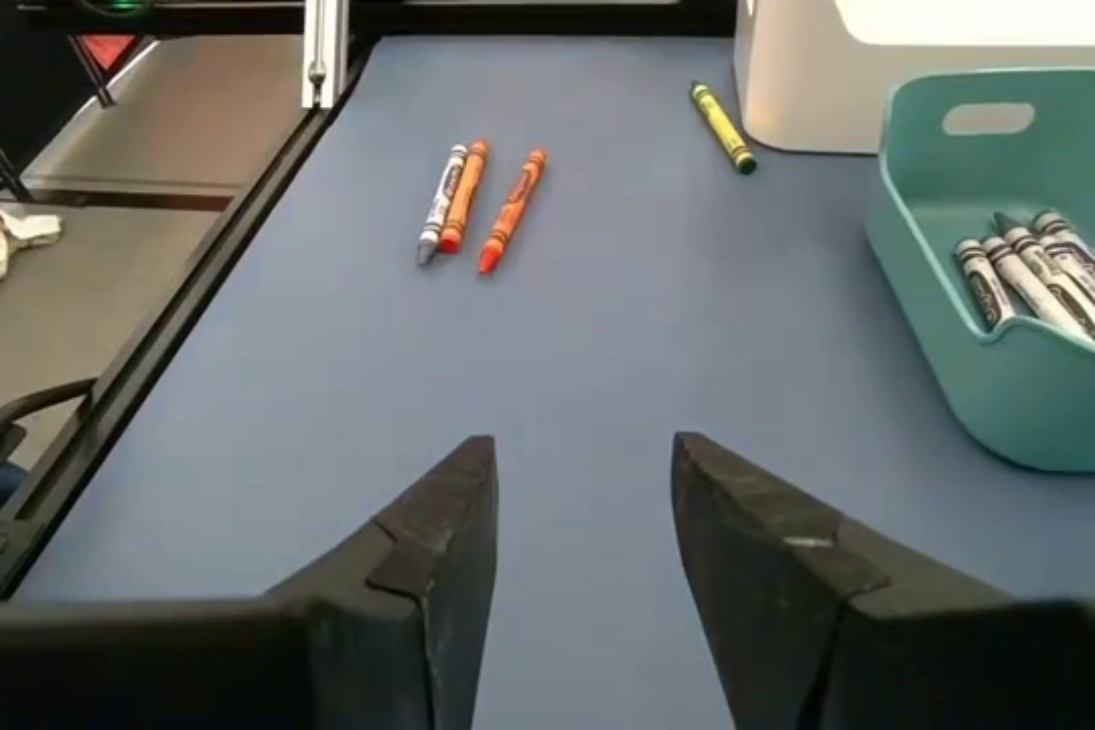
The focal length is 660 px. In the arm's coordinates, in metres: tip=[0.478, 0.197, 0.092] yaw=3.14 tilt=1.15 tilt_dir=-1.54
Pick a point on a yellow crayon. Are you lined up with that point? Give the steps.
Yellow crayon: at (714, 114)
Going straight down, the gripper lands at: (586, 676)
Offset right in the picture ≈ 0.087 m
Offset up in the picture ≈ 0.274 m
Picture right, in the arm's axes = (cos(yaw), sin(yaw)) = (cos(3.14), sin(3.14)) = (-1.000, 0.002)
Picture up, in the arm's axes = (-sin(yaw), cos(yaw)) = (-0.002, -1.000)
Move = offset right * picture right + offset up * picture up = 0.087 * (-1.000, 0.002) + 0.274 * (-0.002, -1.000) = (-0.088, -0.274) m
Goal = tip + move = (0.478, 0.197) + (-0.088, -0.274) = (0.390, -0.077) m
Distance to move = sqrt((-0.088)^2 + (-0.274)^2) = 0.288 m
Lined up (within 0.02 m)? 0.288 >= 0.02, so no
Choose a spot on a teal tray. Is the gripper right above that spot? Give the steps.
Teal tray: at (1061, 404)
Going straight down, the gripper lands at: (586, 676)
Offset right in the picture ≈ 0.131 m
Offset up in the picture ≈ 0.052 m
Picture right, in the arm's axes = (cos(yaw), sin(yaw)) = (cos(3.14), sin(3.14)) = (-1.000, 0.002)
Picture up, in the arm's axes = (-sin(yaw), cos(yaw)) = (-0.002, -1.000)
Move = offset right * picture right + offset up * picture up = 0.131 * (-1.000, 0.002) + 0.052 * (-0.002, -1.000) = (-0.131, -0.052) m
Goal = tip + move = (0.478, 0.197) + (-0.131, -0.052) = (0.347, 0.145) m
Distance to move = sqrt((-0.131)^2 + (-0.052)^2) = 0.141 m
Lined up (within 0.02 m)? 0.141 >= 0.02, so no
